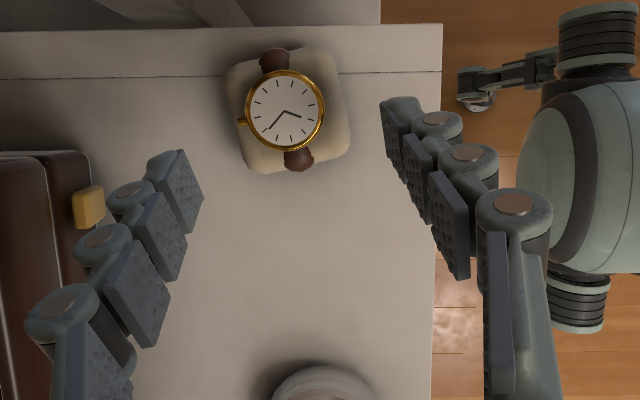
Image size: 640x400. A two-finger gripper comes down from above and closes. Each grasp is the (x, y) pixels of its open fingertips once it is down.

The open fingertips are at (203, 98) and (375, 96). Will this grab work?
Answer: Yes

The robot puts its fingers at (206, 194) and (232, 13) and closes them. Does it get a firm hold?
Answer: No

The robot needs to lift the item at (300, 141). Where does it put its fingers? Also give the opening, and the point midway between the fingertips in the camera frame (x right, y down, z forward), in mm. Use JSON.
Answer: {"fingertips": [[214, 126], [365, 95]], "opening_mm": 72, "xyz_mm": [-14, -41, 202]}

